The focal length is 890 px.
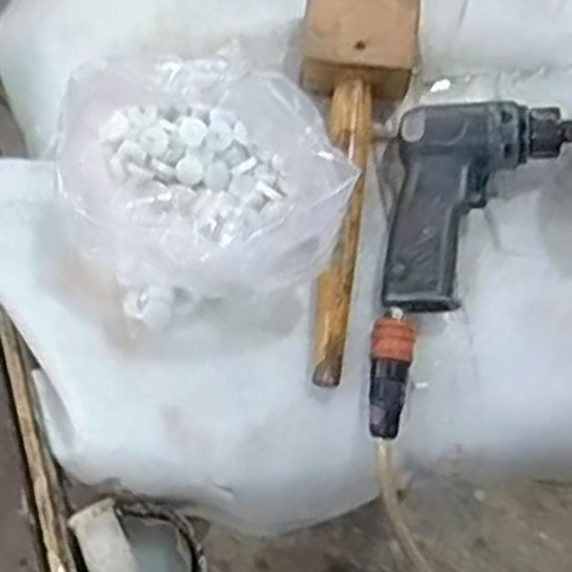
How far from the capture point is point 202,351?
58.9cm

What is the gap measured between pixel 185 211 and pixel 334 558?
0.799 meters

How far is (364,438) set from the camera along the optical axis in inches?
22.96

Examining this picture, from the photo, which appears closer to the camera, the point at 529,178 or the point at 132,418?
the point at 132,418

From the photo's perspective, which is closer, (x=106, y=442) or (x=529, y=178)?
(x=106, y=442)

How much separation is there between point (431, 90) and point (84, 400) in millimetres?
335

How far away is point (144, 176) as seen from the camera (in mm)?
588

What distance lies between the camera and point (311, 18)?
62.1 centimetres

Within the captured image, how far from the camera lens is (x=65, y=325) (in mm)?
571

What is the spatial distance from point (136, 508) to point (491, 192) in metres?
0.321

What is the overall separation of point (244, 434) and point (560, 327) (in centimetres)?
22.1

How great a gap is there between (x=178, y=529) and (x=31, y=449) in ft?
0.368

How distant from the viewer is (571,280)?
621 millimetres

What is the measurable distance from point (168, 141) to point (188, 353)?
14.3 cm

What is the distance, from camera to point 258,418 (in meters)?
0.584

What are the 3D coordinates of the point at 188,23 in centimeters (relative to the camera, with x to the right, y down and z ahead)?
(-7.4, -19.9, 67.3)

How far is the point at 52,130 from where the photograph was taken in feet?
2.134

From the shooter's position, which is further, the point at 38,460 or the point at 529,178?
the point at 529,178

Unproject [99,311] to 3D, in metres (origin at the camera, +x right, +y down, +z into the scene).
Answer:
(-0.122, 0.017, 0.578)

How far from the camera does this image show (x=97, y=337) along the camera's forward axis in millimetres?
575

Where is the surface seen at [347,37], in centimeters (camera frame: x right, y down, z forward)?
(4.2, -17.1, 62.1)
